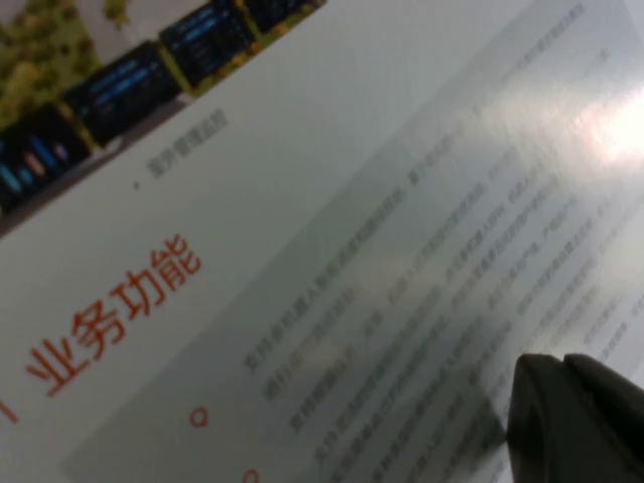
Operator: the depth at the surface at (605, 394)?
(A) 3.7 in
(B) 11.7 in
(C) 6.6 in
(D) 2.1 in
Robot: A
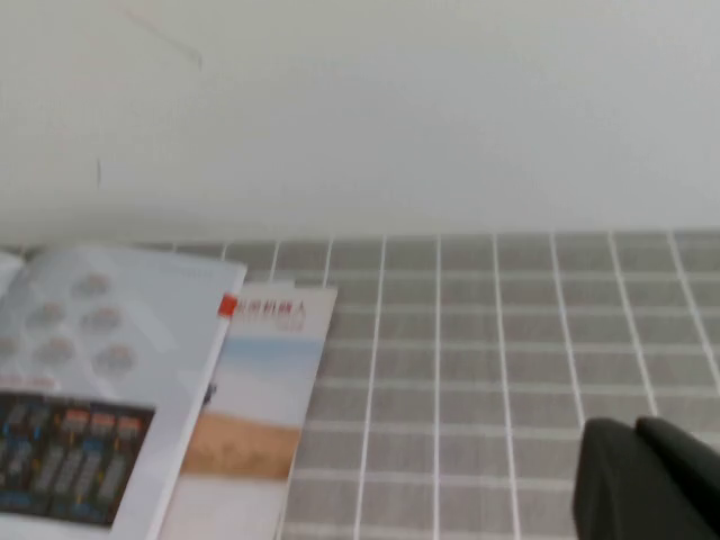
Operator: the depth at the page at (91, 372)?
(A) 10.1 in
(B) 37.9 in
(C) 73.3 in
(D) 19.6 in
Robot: D
